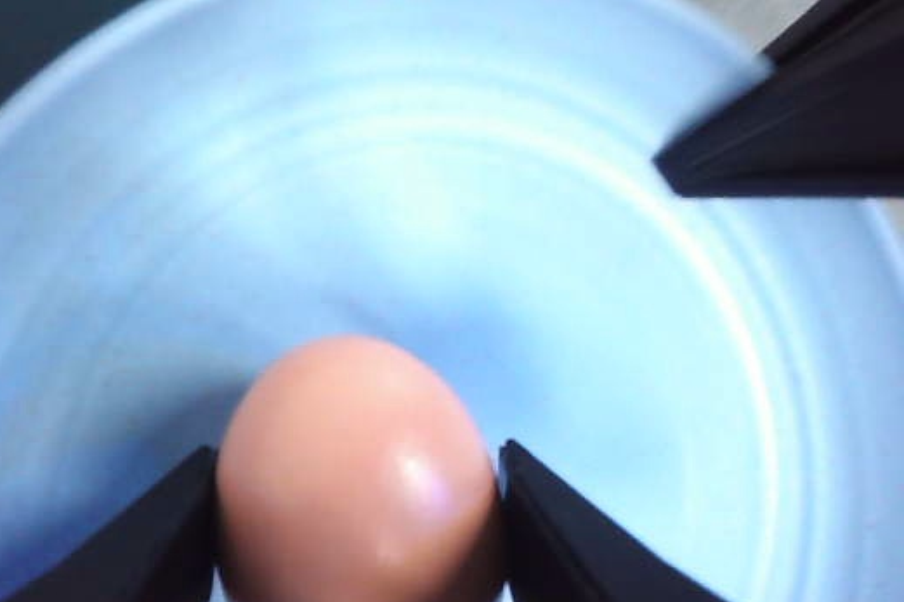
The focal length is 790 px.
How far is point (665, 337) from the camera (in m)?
0.160
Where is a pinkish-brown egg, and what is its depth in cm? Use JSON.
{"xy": [361, 536], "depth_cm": 9.9}
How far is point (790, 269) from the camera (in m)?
0.160
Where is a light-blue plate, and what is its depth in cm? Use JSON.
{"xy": [389, 136], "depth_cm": 15.0}
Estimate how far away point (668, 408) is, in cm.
15.8
